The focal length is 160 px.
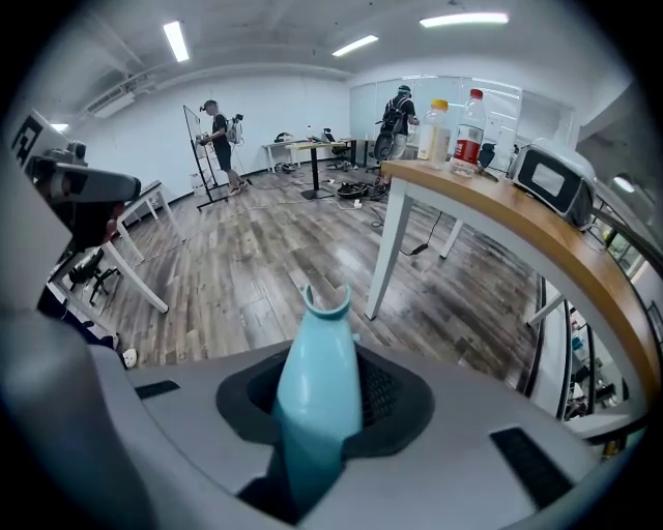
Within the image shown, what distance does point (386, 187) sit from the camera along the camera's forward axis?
244.0 centimetres

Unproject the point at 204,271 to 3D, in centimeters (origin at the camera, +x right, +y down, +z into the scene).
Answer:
(-107.8, 7.6, 115.3)

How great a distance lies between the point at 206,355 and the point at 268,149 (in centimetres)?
442.3

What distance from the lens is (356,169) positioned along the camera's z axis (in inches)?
142.96

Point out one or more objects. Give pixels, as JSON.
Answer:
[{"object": "teal handle", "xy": [319, 377]}]

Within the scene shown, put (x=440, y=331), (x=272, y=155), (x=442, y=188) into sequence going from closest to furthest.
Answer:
(x=442, y=188)
(x=440, y=331)
(x=272, y=155)

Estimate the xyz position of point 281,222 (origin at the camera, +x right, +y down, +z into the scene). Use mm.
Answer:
(-534, -462, 1691)

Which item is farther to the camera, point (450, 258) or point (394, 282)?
point (450, 258)

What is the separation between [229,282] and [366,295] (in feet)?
3.267

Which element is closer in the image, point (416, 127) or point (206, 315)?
point (206, 315)

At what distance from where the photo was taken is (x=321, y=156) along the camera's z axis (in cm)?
442.7

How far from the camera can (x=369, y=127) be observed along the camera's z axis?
11.437 ft

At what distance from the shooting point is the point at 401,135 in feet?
5.955

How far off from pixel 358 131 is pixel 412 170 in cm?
518.2

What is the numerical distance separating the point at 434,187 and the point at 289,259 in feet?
3.617

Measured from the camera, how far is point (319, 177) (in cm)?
303.8

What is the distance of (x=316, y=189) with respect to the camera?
225.4 cm

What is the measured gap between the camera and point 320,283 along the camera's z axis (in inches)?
41.08
